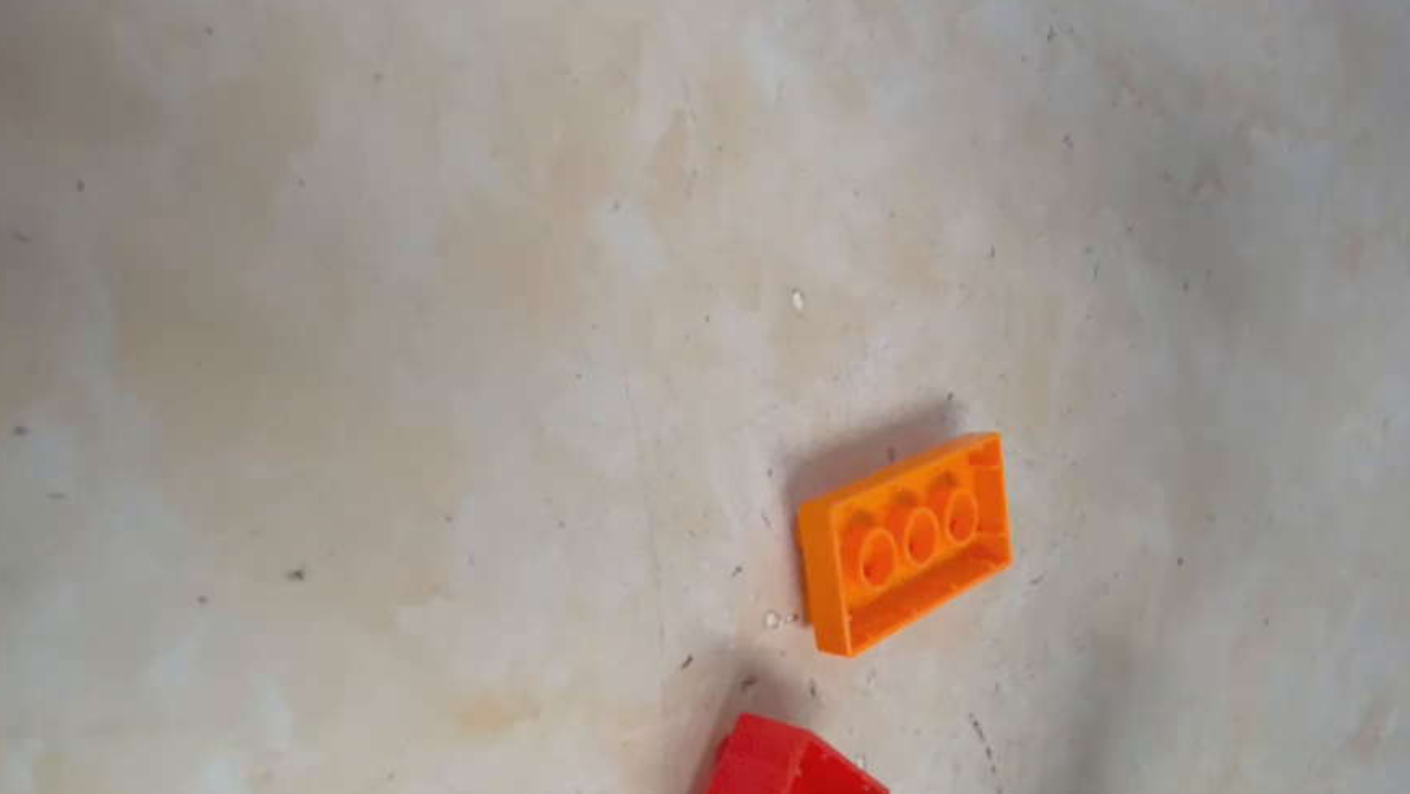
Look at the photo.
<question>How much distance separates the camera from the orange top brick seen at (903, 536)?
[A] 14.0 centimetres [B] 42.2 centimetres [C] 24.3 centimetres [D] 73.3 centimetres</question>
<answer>[C] 24.3 centimetres</answer>
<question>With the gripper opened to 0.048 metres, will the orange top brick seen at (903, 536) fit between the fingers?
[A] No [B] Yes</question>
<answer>[B] Yes</answer>
